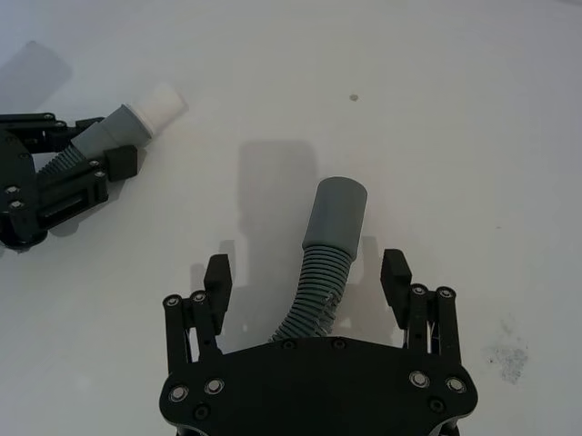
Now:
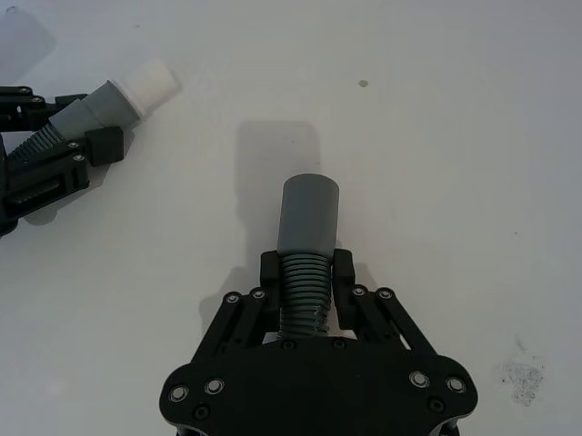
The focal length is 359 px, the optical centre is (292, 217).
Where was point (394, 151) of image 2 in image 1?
[384, 158]
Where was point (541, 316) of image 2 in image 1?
[523, 302]
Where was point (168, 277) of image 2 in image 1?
[183, 280]
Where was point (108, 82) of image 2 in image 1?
[123, 105]
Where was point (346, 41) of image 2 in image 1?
[337, 61]
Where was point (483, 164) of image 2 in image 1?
[465, 168]
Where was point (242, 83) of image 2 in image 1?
[243, 102]
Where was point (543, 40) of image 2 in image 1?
[514, 55]
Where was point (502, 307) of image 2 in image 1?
[488, 295]
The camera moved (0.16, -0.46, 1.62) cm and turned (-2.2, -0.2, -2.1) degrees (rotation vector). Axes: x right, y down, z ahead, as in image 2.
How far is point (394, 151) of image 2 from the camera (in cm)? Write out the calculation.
Match in image 1: (384, 158)
Lens distortion: small
With the camera's turn undone = (384, 158) rotated by (2.2, 0.2, 2.1) degrees = (388, 147)
Shift in x = 388 − 394 = -6 px, too small to triangulate
Depth ≈ 17.4 cm
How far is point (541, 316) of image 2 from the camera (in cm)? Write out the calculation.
Match in image 1: (523, 302)
Lens distortion: small
With the camera's turn undone = (523, 302) rotated by (2.2, 0.2, 2.1) degrees = (520, 296)
Shift in x = 520 − 541 = -21 px
Pixels from centre = 520 − 292 = 228 px
Depth = (focal length × move right − pixels from centre × move ahead) / shift = (359 × 0.16 − 228 × 1.62) / (-21) = (57.44 − 369.36) / (-21) = -311.92 / (-21) = 14.9 cm
